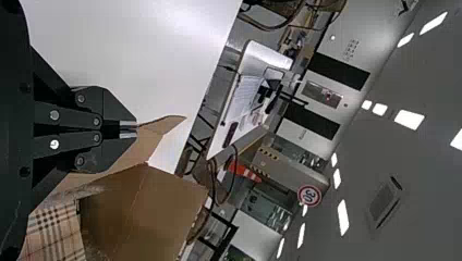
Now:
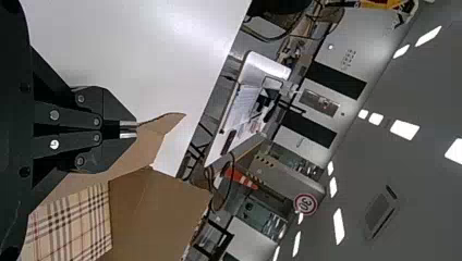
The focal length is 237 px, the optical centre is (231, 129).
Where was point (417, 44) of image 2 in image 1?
[422, 31]
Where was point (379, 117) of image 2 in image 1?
[383, 108]
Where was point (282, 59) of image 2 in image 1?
[284, 50]
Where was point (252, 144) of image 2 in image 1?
[254, 136]
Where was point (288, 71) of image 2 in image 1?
[289, 61]
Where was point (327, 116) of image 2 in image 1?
[330, 108]
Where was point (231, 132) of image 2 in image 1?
[232, 124]
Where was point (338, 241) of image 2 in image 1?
[342, 233]
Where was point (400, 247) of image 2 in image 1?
[405, 237]
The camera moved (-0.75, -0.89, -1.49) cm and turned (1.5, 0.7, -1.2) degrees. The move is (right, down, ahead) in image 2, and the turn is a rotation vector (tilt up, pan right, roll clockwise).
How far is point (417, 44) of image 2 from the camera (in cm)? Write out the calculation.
In image 1: (422, 31)
Lens distortion: small
Corrected for the turn = (422, 31) rotated by (-1.5, -0.7, 1.2) degrees = (417, 43)
Disparity in y = 43 - 44 = -1 px, too small to triangulate
Depth ≈ 668.4 cm
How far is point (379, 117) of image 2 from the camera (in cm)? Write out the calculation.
In image 1: (383, 108)
Lens distortion: small
Corrected for the turn = (383, 108) rotated by (-1.5, -0.7, 1.2) degrees = (379, 118)
Disparity in y = 118 - 117 = 1 px, too small to triangulate
Depth ≈ 652.5 cm
